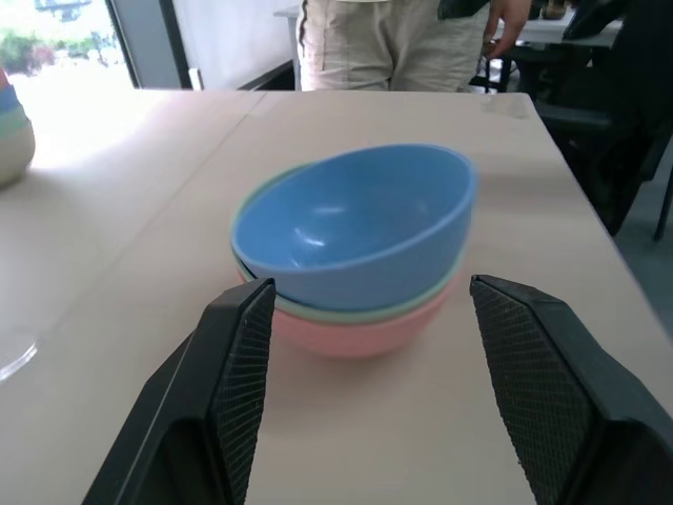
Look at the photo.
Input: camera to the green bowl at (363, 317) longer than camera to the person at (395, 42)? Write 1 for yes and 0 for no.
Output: 0
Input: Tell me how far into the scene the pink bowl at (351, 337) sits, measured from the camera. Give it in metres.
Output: Roughly 0.194 metres.
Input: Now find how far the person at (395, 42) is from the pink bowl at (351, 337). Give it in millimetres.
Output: Just about 797 millimetres.
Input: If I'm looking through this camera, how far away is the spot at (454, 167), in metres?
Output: Somewhere near 0.226 metres.
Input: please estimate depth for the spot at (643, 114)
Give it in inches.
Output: That's 36.3 inches.
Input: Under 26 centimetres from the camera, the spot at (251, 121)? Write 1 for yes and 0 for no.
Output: 0
